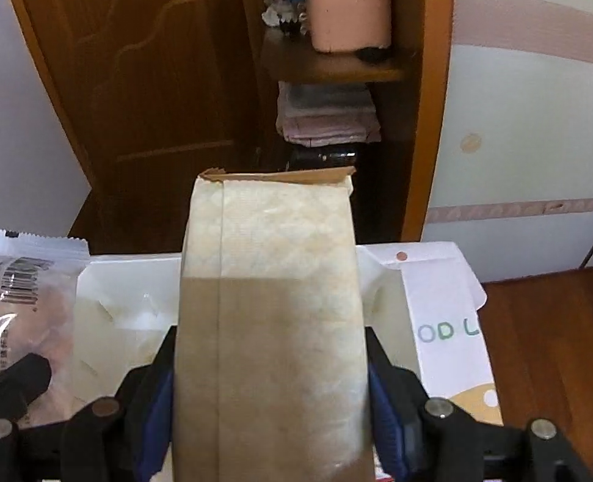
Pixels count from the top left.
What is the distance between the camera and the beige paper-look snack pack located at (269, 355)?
It's roughly 9.1 centimeters from the lens.
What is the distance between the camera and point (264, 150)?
It's roughly 144.5 centimeters from the lens.
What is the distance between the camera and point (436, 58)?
It's roughly 57.5 centimeters from the lens.
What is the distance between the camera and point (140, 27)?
It's roughly 105.4 centimeters from the lens.
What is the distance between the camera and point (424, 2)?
It's roughly 50.0 centimeters from the lens.
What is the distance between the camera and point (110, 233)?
It's roughly 143.0 centimeters from the lens.
